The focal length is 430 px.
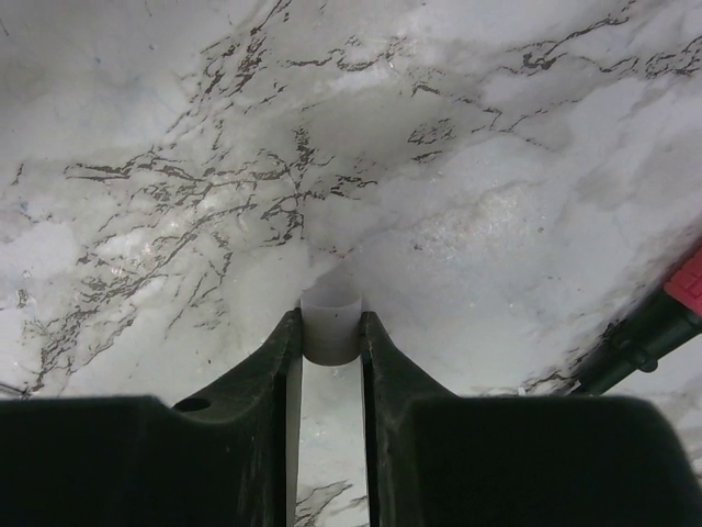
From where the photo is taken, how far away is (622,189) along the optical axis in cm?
13.8

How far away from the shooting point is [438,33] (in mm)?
124

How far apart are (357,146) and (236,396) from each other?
86mm

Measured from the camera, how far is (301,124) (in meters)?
0.133

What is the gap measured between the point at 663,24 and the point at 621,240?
65mm

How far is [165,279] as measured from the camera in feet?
0.488

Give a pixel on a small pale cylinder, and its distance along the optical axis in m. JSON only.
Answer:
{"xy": [330, 328], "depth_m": 0.140}

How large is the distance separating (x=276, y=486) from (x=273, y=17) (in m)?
0.121

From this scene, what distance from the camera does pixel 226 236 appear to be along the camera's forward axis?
144 mm

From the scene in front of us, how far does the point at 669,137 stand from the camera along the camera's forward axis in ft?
0.437

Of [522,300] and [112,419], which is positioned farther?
[522,300]

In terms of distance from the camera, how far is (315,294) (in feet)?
0.483

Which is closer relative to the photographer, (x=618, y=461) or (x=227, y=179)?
(x=618, y=461)

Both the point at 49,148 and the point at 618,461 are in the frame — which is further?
the point at 49,148

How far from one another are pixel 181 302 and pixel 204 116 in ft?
0.209

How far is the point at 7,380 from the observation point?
0.162 metres

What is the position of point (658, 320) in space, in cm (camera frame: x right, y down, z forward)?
(10.1, 1.8, 14.0)

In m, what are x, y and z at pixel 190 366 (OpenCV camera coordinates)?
(-0.061, 0.037, 0.159)
